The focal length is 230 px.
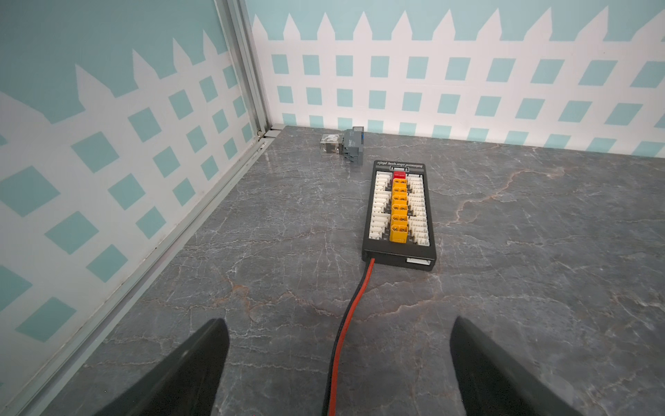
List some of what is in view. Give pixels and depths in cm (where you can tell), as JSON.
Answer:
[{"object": "red-and-black cable", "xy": [354, 306]}, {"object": "black connector board", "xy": [399, 212], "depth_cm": 23.6}, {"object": "small grey module", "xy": [351, 146], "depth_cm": 33.7}]

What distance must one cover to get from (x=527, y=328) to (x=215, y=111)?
462 millimetres

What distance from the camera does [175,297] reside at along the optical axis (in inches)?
8.31

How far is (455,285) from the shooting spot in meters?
0.21

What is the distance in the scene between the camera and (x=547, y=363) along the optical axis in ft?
0.54

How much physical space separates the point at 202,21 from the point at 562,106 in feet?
1.81

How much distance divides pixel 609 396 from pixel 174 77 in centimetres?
49.9

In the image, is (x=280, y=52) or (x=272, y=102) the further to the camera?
(x=272, y=102)

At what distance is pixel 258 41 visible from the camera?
40.5 cm

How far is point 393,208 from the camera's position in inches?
9.57

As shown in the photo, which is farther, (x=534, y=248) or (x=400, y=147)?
(x=400, y=147)

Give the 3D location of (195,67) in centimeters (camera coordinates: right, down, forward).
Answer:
(-20.3, -18.1, 33.3)

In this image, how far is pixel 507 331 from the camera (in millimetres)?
179

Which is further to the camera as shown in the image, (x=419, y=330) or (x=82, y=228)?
(x=82, y=228)

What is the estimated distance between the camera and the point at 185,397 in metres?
0.07

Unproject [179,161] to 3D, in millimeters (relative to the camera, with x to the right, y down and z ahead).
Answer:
(-221, -53, 327)

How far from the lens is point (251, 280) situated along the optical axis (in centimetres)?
21.9

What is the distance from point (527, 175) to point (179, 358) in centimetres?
39.4
